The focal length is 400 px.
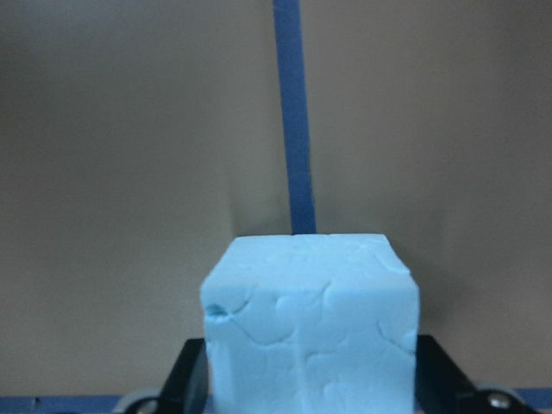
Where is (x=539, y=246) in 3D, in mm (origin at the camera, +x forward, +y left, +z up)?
(155, -101, -15)

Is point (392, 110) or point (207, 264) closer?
point (392, 110)

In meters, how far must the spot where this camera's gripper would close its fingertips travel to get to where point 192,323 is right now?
0.05

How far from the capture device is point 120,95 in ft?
0.54

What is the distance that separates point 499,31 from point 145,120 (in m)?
0.14

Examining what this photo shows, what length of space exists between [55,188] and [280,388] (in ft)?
0.43

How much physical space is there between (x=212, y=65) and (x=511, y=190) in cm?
12.5

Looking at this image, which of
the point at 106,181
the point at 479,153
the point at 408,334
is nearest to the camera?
the point at 408,334

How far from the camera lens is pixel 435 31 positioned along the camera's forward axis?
146 millimetres

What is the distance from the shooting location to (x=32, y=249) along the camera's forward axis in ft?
0.60

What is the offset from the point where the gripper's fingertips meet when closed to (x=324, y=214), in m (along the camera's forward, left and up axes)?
(0.003, -0.007, 0.055)

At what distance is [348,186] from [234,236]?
0.05m

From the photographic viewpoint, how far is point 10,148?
0.572ft

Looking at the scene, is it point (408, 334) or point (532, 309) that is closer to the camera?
point (408, 334)

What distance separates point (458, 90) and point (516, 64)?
0.02 metres

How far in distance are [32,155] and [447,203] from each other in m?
0.17

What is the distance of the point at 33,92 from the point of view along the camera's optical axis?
16.9 centimetres

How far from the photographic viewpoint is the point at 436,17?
145 mm

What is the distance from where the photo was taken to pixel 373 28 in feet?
0.49

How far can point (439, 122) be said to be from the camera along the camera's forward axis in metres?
0.15

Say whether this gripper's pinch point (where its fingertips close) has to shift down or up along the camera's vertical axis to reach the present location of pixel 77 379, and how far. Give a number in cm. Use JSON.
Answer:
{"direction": "down", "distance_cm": 2.5}

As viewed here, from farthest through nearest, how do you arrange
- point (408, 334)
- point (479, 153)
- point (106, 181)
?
point (106, 181) → point (479, 153) → point (408, 334)

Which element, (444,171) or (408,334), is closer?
(408,334)

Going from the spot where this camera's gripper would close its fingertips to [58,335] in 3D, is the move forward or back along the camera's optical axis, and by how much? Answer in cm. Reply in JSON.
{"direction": "forward", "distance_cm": 2.8}

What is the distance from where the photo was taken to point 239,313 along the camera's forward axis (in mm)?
111

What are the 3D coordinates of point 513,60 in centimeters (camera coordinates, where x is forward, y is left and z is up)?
(14.4, -8.5, 5.3)

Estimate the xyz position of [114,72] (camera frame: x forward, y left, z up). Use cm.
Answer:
(16.3, 6.7, 5.5)
